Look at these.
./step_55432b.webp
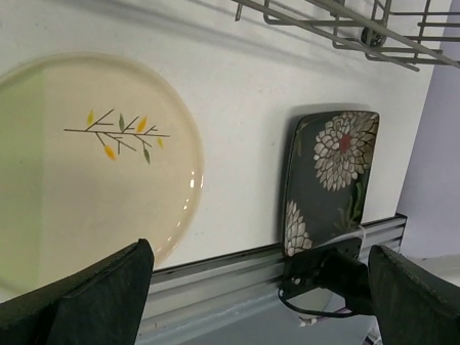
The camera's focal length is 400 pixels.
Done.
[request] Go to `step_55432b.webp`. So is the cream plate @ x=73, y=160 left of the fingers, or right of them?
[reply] left
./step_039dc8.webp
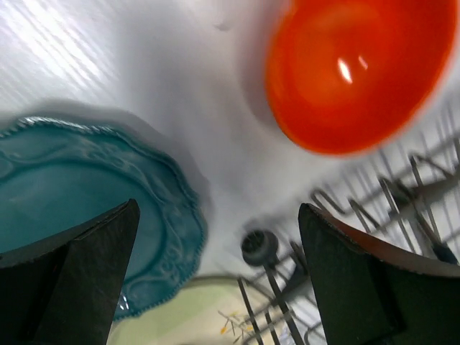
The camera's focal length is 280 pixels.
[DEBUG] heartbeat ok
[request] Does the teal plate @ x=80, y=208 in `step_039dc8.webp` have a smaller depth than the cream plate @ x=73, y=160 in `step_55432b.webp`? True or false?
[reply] true
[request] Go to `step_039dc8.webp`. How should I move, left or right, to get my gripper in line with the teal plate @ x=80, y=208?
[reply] left
